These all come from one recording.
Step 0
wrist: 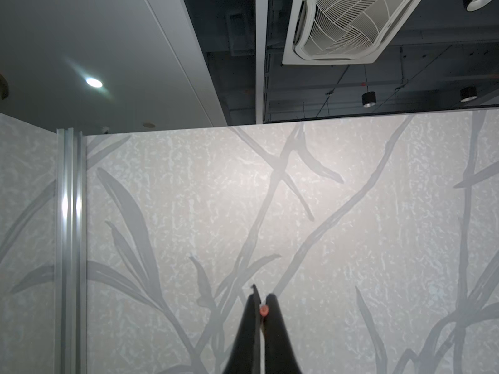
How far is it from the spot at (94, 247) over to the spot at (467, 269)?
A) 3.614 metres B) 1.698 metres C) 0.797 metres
C)
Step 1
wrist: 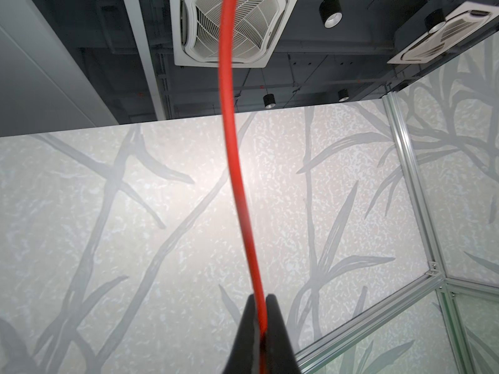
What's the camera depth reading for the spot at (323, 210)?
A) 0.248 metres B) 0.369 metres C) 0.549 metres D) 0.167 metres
C)
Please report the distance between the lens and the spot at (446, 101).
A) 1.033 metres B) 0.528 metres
B)
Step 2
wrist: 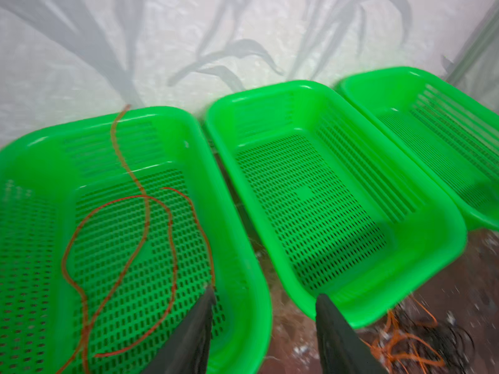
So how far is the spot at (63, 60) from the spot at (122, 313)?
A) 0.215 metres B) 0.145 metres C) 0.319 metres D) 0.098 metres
C)
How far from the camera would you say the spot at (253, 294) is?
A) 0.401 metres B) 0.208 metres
B)
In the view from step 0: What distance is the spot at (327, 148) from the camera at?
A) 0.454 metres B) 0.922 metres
A)
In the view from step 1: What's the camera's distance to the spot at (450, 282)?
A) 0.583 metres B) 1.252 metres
A)
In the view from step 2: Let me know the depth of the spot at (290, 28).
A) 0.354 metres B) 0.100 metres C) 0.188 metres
A)
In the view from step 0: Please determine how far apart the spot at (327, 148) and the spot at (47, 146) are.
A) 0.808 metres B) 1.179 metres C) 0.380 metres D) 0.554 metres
D)
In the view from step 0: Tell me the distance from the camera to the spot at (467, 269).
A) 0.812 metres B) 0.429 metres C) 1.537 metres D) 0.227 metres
B)
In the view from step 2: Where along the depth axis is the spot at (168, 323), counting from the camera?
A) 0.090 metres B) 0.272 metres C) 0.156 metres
B)
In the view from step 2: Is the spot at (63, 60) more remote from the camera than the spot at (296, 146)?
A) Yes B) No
B)
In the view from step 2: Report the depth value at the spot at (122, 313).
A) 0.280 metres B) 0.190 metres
A)
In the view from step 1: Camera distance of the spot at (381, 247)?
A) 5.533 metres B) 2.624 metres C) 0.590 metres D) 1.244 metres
C)
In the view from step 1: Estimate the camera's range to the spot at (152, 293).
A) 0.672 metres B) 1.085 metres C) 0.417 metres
C)
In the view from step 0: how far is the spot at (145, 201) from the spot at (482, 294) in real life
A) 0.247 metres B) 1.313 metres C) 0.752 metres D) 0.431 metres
C)
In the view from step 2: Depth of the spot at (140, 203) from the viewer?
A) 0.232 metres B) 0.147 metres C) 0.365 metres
C)
